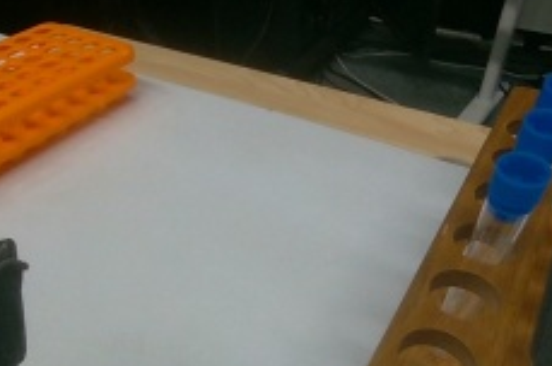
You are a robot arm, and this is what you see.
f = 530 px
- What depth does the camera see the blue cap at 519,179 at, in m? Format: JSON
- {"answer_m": 0.16}
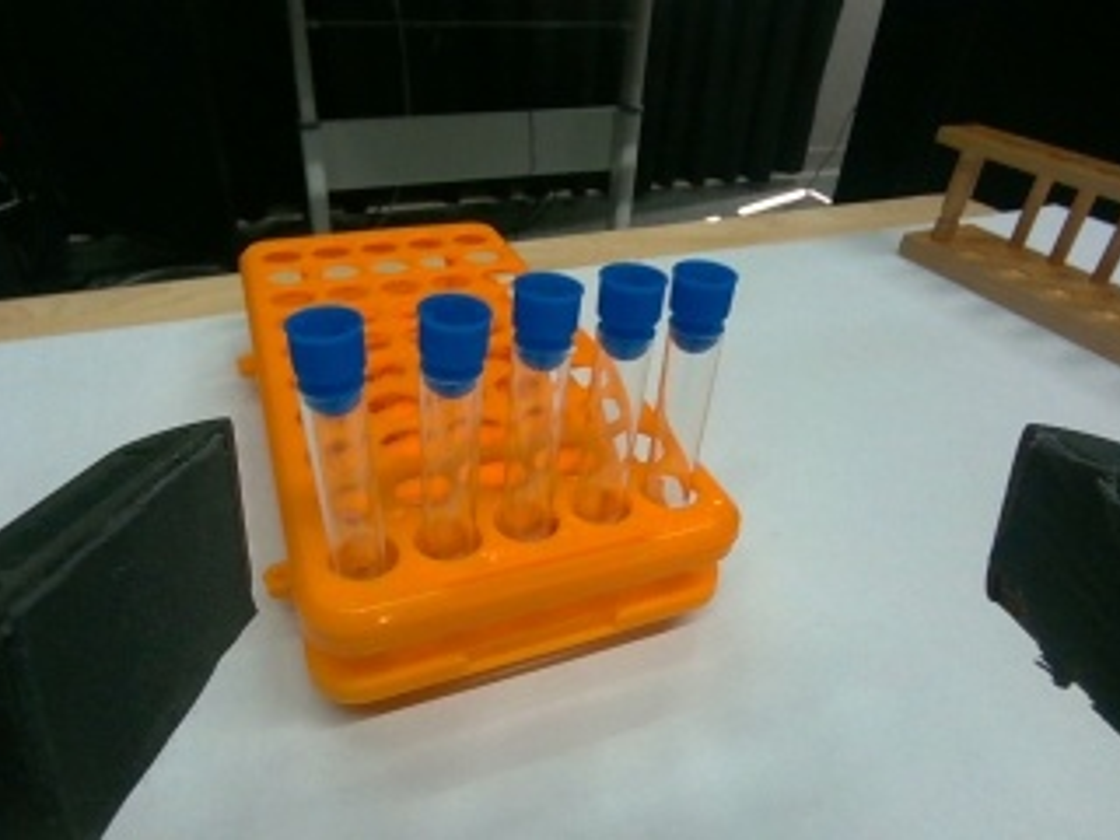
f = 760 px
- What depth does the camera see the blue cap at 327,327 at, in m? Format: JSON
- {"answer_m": 0.16}
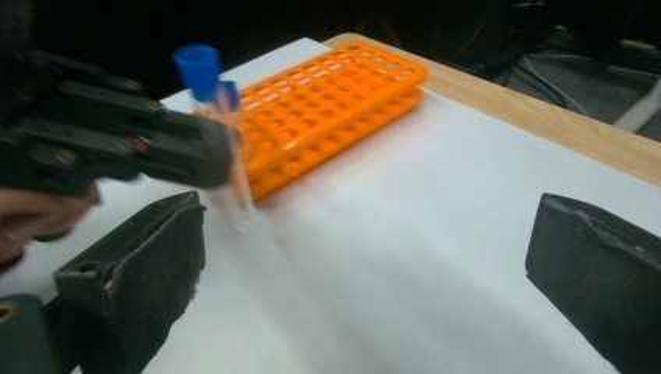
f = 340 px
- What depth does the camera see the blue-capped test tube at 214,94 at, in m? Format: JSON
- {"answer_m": 0.14}
